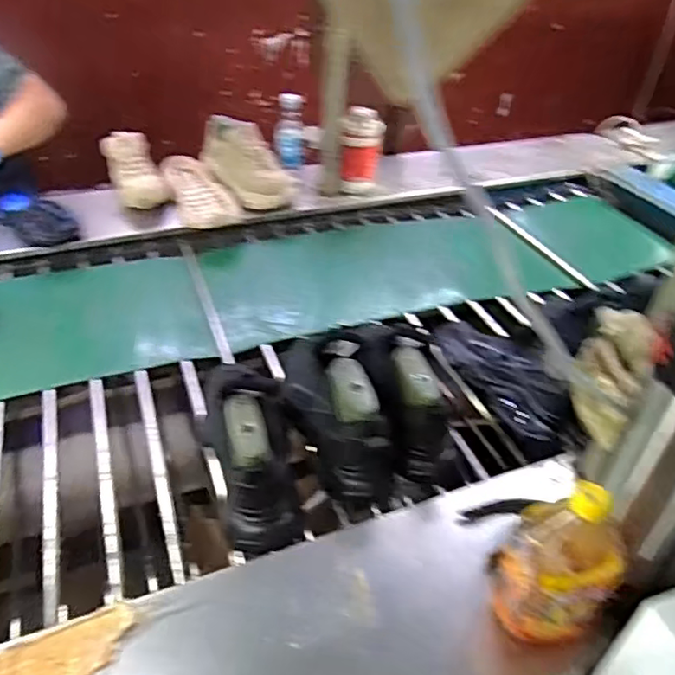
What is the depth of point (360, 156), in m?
1.42
